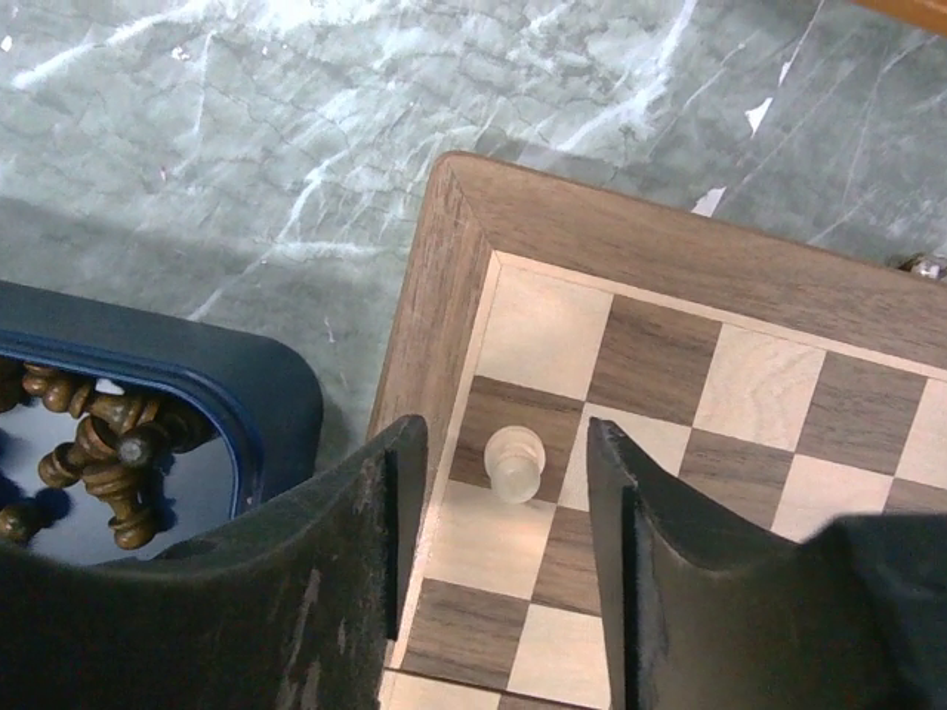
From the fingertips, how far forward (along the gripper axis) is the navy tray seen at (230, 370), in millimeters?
About 12 mm
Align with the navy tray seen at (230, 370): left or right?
Left
